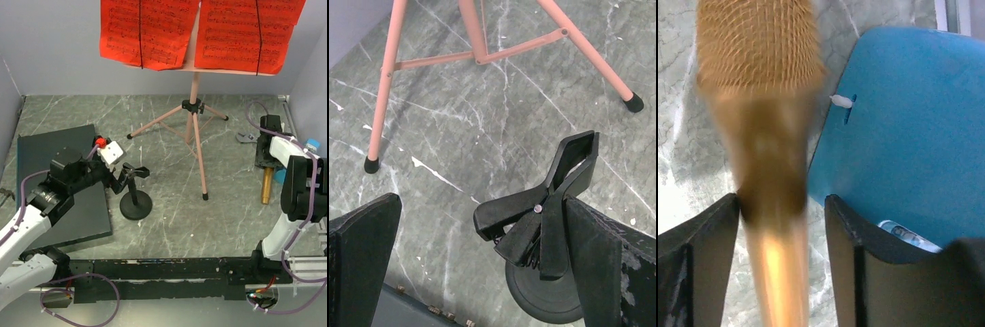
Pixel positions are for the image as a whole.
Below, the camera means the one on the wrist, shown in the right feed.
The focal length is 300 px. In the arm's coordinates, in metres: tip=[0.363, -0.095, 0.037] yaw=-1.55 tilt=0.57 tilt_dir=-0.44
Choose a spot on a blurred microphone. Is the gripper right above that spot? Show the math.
Blurred microphone: at (761, 61)
Going straight down, the gripper lands at: (781, 199)
Offset right in the picture ≈ -0.009 m
Offset up in the picture ≈ 0.066 m
Picture right, in the arm's axes = (cos(yaw), sin(yaw)) = (cos(-1.55), sin(-1.55)) = (0.021, -1.000)
Picture up, in the arm's axes = (-sin(yaw), cos(yaw)) = (1.000, 0.021)
Move = offset right × picture right + offset up × picture up = -0.009 × (0.021, -1.000) + 0.066 × (1.000, 0.021) = (0.066, 0.010) m
Target = tip + move = (0.363, -0.095) + (0.066, 0.010) = (0.429, -0.085) m
Length of the move = √(0.066² + 0.010²) = 0.067 m
Lined up (within 0.02 m)? 0.067 ≥ 0.02, so no
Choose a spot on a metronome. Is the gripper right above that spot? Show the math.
Metronome: at (949, 129)
Going straight down, the gripper lands at: (781, 199)
Offset right in the picture ≈ 0.054 m
Offset up in the picture ≈ 0.044 m
Picture right, in the arm's axes = (cos(yaw), sin(yaw)) = (cos(-1.55), sin(-1.55)) = (0.021, -1.000)
Picture up, in the arm's axes = (-sin(yaw), cos(yaw)) = (1.000, 0.021)
Move = offset right × picture right + offset up × picture up = 0.054 × (0.021, -1.000) + 0.044 × (1.000, 0.021) = (0.045, -0.053) m
Target = tip + move = (0.363, -0.095) + (0.045, -0.053) = (0.408, -0.148) m
Length of the move = √(0.045² + (-0.053)²) = 0.070 m
Lined up (within 0.02 m)? 0.070 ≥ 0.02, so no
